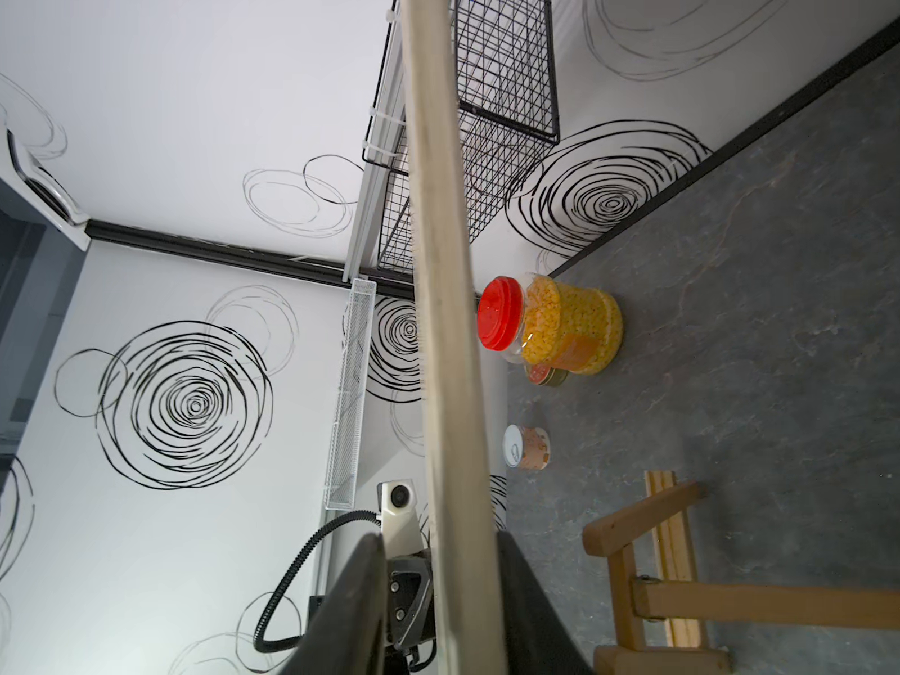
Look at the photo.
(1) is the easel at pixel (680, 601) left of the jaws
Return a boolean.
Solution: false
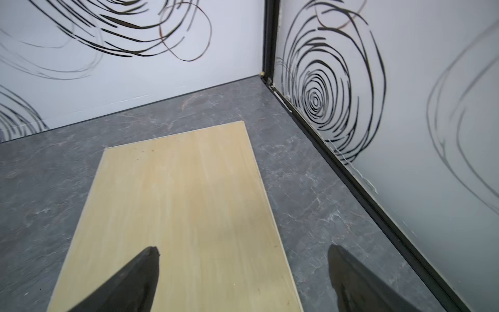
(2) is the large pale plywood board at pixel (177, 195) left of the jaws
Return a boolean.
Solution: true
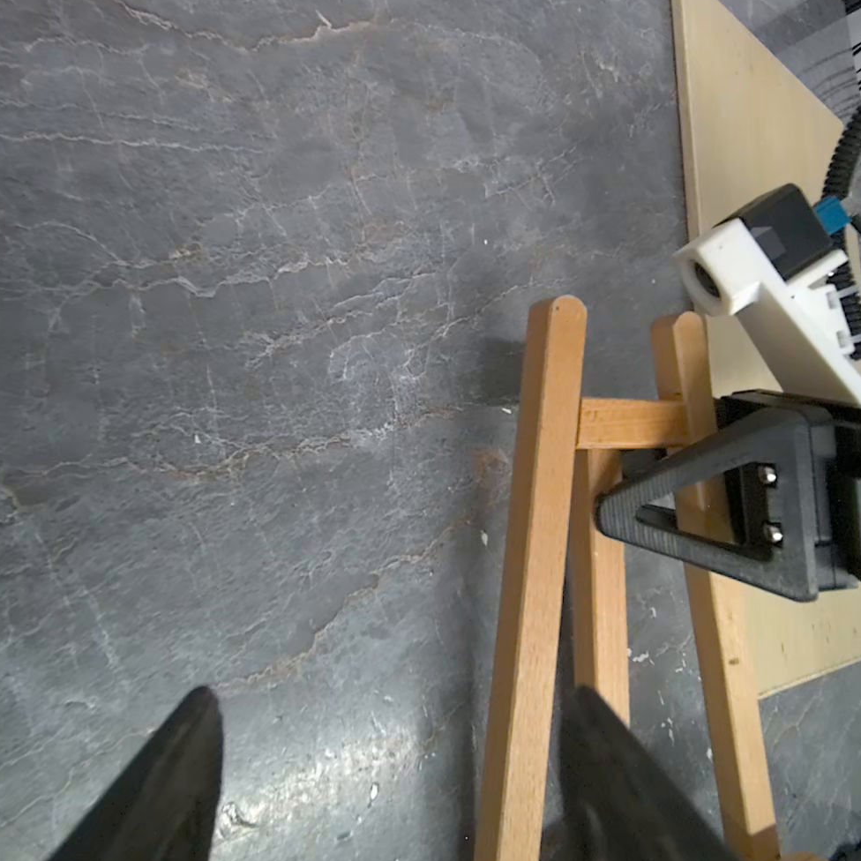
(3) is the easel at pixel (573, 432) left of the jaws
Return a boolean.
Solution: false
